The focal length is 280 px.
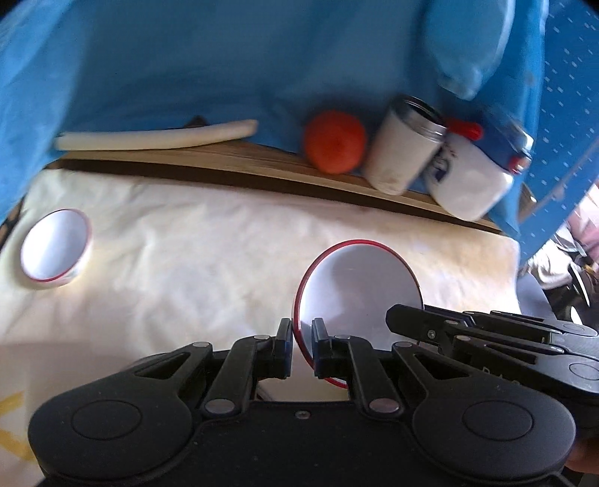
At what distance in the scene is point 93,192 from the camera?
0.262 metres

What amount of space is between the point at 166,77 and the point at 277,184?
190 millimetres

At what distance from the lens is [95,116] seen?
0.221 meters

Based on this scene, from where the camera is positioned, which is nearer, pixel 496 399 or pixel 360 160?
pixel 496 399

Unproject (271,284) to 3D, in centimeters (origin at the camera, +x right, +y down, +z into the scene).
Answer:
(-3.1, 2.6, 27.8)

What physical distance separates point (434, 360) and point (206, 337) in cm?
20.2

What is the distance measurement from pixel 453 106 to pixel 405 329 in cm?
28.5

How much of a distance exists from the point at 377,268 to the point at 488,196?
0.761 feet

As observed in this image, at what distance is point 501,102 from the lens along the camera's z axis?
9.67 inches

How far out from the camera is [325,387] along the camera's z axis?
0.768 ft

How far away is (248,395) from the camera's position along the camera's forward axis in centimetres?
6.6

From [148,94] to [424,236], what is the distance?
0.399m

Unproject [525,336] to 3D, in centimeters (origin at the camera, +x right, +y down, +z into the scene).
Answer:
(13.3, 4.6, 12.3)

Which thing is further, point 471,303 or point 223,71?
point 471,303

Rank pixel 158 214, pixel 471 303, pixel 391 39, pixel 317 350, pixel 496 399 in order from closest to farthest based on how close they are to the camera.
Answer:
pixel 496 399, pixel 317 350, pixel 391 39, pixel 158 214, pixel 471 303

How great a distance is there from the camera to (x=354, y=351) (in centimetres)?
9.4

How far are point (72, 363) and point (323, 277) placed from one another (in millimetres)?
227

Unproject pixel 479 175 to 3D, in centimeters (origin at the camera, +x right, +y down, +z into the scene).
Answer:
(20.7, -9.8, 27.0)

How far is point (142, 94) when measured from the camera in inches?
9.35

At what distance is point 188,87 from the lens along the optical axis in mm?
253

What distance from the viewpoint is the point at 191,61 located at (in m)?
0.225

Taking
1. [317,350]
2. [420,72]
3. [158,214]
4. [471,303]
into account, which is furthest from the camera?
[471,303]

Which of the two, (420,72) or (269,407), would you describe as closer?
(269,407)
